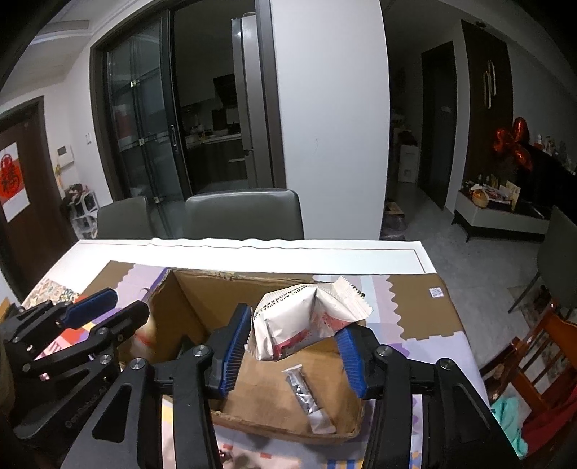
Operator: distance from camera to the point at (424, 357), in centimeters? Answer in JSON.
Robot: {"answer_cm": 27.0}
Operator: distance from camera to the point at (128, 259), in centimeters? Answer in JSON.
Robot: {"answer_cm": 56.0}
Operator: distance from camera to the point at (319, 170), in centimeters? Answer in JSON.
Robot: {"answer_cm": 119.1}
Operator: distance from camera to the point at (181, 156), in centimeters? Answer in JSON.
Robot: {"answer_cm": 130.3}
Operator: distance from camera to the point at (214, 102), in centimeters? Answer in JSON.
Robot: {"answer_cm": 287.0}
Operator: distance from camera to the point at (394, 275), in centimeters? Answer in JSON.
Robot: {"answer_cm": 43.2}
